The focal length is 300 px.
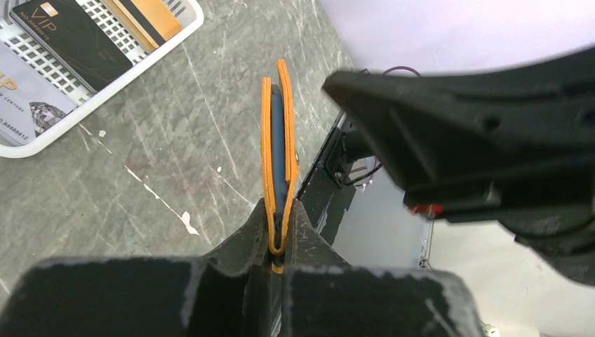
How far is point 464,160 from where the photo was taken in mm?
149

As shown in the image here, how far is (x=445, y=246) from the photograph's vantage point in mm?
1534

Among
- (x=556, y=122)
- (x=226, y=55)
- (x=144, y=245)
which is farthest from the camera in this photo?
(x=226, y=55)

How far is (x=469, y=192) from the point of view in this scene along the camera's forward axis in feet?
0.50

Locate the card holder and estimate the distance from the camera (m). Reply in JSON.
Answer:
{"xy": [266, 154], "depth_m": 0.114}

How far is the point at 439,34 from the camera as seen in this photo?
27.49 inches

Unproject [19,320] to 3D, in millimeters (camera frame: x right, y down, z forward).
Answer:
(-28, 15, 30)

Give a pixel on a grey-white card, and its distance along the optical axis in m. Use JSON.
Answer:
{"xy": [28, 99], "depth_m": 0.251}

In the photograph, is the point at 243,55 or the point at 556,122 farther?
the point at 243,55

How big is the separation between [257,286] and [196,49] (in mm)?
422

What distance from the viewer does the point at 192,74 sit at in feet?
1.31

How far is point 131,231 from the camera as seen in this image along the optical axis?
0.31m

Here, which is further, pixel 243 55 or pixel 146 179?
pixel 243 55

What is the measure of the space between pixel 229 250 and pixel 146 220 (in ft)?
0.92

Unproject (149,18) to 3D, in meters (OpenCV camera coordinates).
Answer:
(-0.171, -0.176, 0.348)

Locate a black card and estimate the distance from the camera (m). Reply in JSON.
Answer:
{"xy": [69, 36], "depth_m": 0.284}

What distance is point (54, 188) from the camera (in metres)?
0.27

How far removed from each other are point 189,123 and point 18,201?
7.34 inches

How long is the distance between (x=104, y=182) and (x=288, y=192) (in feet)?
0.87

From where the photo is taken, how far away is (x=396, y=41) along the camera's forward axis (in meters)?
0.75
